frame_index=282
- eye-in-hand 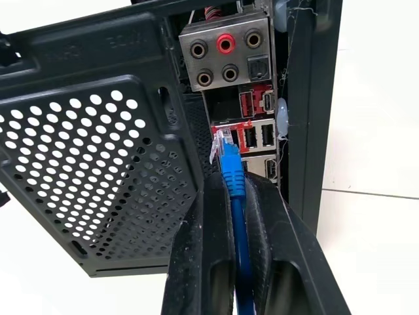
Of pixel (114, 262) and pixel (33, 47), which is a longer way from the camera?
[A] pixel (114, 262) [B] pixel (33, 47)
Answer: [A]
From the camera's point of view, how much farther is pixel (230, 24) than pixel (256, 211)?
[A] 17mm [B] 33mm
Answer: [B]
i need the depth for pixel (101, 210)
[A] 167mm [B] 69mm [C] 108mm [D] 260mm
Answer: [A]
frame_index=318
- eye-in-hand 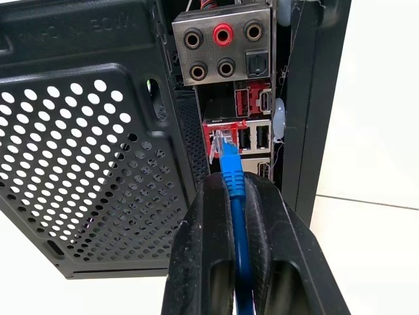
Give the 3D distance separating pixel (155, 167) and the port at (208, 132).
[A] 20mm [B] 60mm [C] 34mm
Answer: [C]
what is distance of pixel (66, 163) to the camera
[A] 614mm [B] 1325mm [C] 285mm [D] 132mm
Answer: [D]
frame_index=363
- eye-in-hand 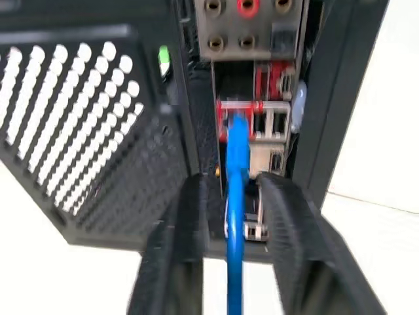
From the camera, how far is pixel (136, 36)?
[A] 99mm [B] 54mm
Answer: [A]
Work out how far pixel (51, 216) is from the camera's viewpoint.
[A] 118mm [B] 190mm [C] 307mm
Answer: [B]
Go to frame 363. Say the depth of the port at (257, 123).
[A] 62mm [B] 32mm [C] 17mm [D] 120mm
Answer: [D]
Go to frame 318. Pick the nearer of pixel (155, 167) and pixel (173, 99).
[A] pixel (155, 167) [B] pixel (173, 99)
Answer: [B]
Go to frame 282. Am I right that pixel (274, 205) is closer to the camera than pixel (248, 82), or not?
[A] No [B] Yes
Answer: [B]
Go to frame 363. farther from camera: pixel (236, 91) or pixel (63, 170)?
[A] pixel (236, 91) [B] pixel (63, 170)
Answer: [B]
